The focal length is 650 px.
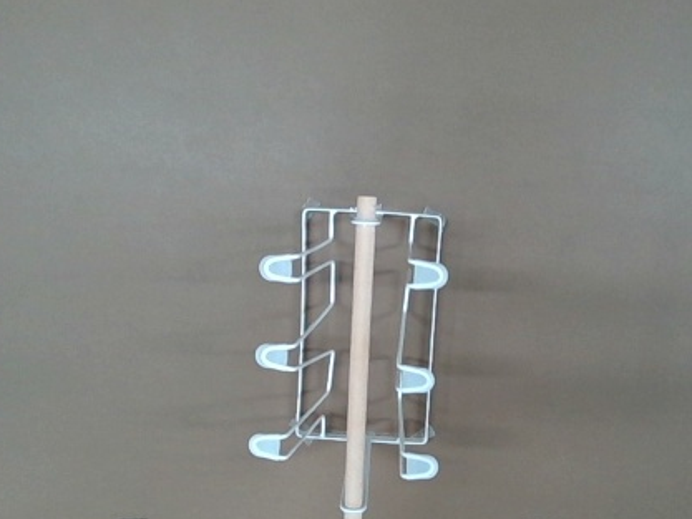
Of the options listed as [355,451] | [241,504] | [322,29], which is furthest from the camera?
[241,504]

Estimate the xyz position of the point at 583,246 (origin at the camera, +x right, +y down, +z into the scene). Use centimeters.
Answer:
(23.0, -1.3, 61.5)

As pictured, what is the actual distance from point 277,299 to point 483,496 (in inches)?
11.63

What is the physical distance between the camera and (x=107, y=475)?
0.673 metres

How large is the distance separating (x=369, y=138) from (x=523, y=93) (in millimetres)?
150

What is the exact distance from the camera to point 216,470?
66.4 cm

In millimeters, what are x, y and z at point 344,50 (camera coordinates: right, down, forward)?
(-1, -193, 617)

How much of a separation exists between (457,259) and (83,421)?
0.419m

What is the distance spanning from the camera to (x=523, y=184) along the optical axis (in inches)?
24.19

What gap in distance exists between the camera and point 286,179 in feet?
2.071

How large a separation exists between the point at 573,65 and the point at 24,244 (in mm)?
558

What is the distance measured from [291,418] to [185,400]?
0.363ft

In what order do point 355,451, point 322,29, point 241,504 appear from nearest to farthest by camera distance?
point 355,451 → point 322,29 → point 241,504

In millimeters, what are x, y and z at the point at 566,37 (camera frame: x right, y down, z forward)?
(204, -204, 600)

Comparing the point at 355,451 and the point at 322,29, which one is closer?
the point at 355,451

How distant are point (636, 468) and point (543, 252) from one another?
24.6 cm

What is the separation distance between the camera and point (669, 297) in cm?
61.3

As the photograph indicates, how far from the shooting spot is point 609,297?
0.617 meters

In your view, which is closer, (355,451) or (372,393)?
(355,451)

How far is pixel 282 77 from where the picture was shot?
0.623m

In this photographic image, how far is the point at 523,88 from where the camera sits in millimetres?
607

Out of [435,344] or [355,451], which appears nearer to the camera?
[355,451]

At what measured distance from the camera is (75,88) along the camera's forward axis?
2.095ft
